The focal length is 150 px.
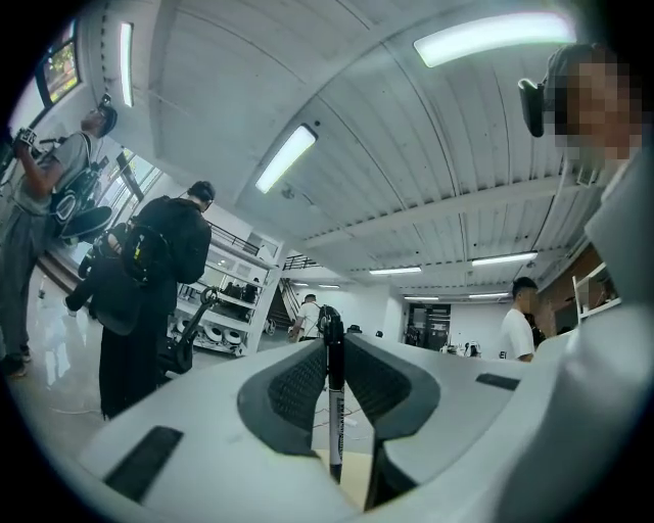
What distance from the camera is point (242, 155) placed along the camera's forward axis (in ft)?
5.740

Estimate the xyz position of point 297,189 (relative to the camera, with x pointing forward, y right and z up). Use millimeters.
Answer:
(2241, -505, 1065)

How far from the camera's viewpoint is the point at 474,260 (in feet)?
6.943

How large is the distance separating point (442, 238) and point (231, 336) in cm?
411.0

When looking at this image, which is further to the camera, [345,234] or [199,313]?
[345,234]

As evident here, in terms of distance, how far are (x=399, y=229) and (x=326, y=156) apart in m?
1.695

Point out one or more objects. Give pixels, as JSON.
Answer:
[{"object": "marker", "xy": [333, 410]}]

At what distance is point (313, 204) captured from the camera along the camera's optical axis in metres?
2.125

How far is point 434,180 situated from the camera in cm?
151.9

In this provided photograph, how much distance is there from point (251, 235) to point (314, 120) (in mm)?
8417

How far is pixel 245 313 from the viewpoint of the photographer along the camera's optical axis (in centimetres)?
467.7

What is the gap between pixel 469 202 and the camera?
4.805 ft

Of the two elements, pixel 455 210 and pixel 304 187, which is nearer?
pixel 455 210

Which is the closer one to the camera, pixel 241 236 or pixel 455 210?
pixel 455 210

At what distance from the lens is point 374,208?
2.277 m

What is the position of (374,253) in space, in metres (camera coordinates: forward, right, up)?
(3.630, 1.057, 0.105)

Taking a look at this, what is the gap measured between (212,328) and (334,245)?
3000 mm

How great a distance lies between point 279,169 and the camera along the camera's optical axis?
150.3 cm
